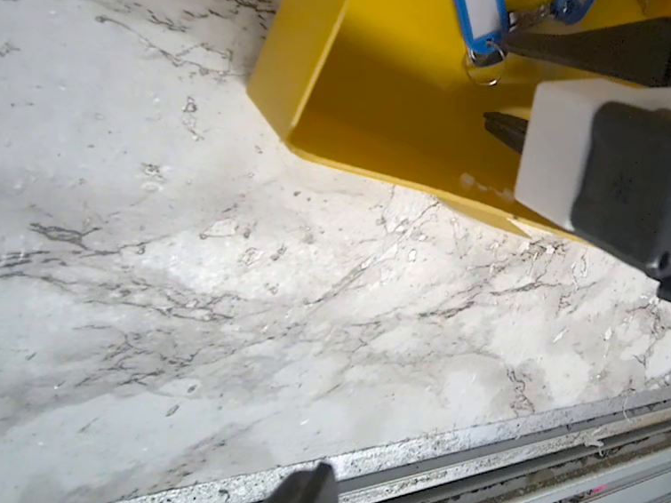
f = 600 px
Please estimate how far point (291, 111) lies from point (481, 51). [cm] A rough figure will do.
10 centimetres
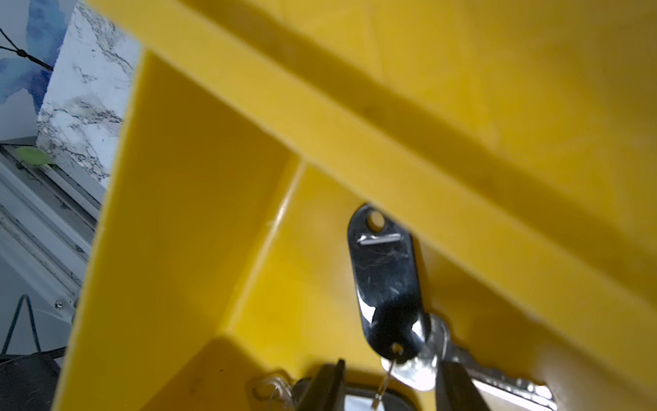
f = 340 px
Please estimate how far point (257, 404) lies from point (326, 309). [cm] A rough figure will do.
5 centimetres
